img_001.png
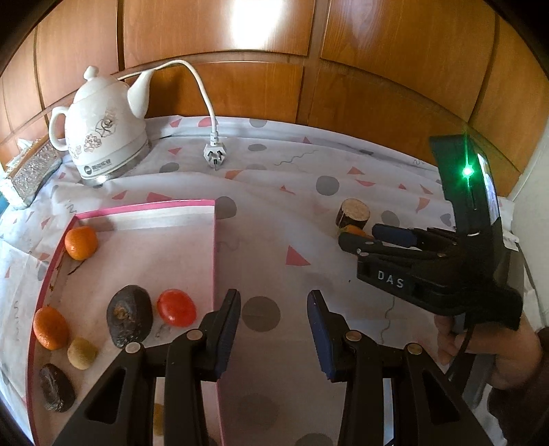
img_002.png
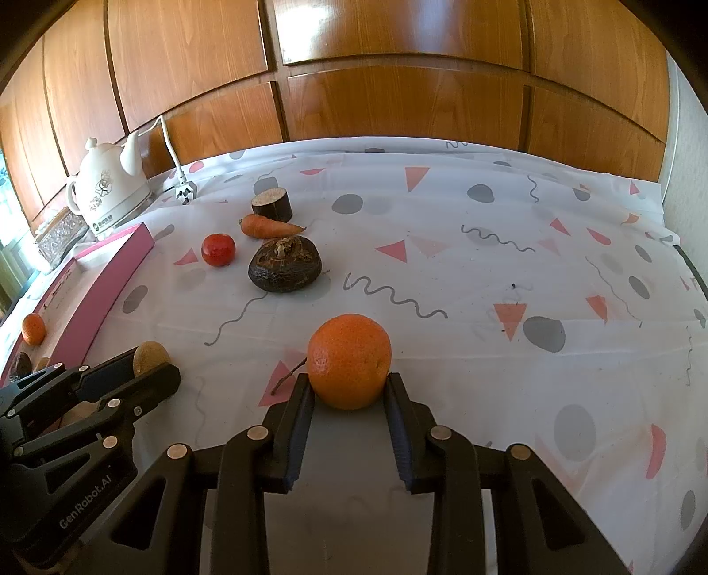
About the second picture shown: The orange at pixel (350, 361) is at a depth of 10.7 centimeters.
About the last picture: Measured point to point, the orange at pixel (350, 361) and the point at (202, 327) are 10.9 centimeters apart.
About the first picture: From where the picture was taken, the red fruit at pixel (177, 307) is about 12.9 centimeters away.
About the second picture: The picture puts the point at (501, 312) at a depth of 14.8 centimeters.
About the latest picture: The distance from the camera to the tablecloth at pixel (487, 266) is 17.8 centimeters.
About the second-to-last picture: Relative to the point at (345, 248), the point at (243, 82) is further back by 9.8 centimeters.
